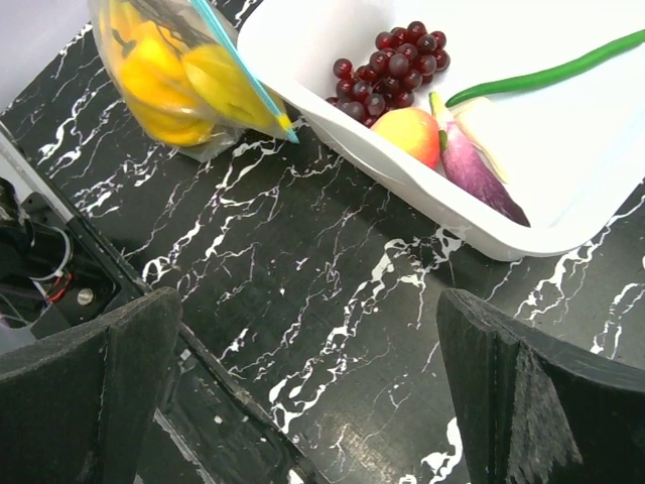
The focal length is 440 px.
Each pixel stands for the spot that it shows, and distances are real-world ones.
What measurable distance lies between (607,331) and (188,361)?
399 millimetres

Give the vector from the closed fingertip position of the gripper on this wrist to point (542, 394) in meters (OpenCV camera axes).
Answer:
(0.045, 0.009, -0.071)

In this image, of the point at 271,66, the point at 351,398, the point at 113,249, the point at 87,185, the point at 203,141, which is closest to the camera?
the point at 271,66

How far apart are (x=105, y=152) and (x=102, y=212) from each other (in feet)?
0.274

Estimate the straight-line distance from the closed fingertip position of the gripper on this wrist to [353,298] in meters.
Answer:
0.287

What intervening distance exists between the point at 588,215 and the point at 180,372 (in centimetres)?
39.6

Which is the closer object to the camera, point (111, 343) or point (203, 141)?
point (111, 343)

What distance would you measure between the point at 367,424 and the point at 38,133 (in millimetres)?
574

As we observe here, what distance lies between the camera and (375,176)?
0.430 metres

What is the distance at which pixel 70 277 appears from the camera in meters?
0.511

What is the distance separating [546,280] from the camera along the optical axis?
0.392 meters

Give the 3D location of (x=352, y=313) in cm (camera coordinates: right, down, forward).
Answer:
(2.9, 7.0, 42.7)

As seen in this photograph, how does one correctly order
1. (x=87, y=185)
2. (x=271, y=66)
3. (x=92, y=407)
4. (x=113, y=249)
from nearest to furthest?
(x=92, y=407) → (x=271, y=66) → (x=113, y=249) → (x=87, y=185)

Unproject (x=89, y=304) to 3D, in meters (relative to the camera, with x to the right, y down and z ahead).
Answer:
(-0.265, 0.071, 0.499)

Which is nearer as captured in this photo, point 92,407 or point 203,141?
point 92,407

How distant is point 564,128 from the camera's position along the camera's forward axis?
42.4cm

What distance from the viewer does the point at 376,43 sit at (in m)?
0.460

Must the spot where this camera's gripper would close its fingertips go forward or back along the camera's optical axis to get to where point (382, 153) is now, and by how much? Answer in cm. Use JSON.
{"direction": "forward", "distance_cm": 16.3}

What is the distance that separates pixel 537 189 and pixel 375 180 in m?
0.156

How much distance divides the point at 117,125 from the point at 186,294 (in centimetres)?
26.0

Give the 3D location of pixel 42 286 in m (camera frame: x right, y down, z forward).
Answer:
(-0.330, 0.053, 0.519)

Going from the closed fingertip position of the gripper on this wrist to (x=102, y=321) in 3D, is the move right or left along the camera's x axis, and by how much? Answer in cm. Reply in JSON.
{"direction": "left", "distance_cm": 5.0}

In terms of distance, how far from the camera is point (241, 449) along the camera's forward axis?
417 mm

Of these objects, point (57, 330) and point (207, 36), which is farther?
point (57, 330)

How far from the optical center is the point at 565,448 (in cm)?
7.0

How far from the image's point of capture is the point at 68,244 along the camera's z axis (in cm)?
50.8

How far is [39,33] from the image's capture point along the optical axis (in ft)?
2.124
